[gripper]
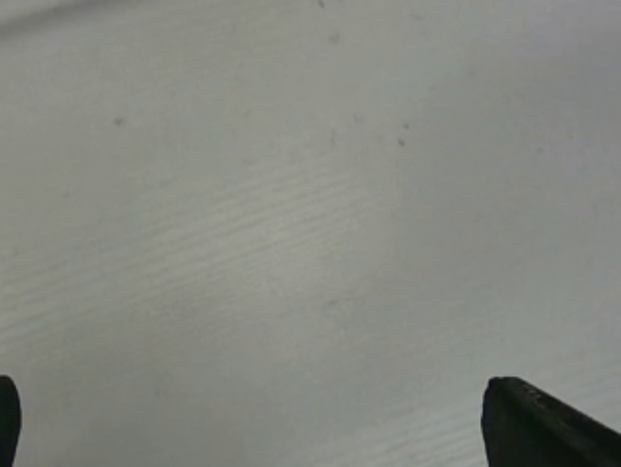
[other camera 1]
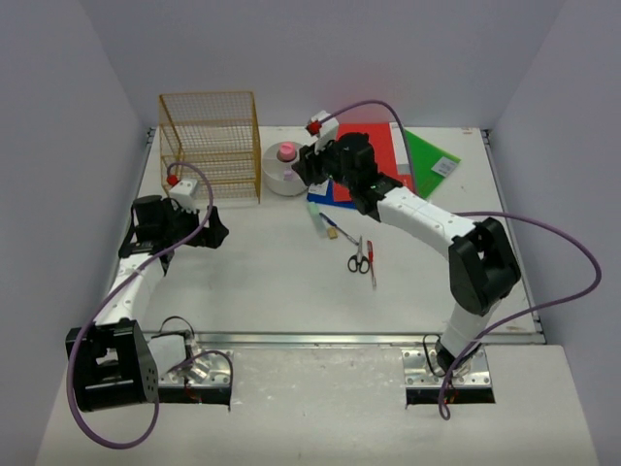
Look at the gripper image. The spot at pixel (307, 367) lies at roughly 0.270 m from the camera.
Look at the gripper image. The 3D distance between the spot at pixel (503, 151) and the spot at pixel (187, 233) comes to 0.124 m.
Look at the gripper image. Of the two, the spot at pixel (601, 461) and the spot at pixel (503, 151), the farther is the spot at pixel (503, 151).
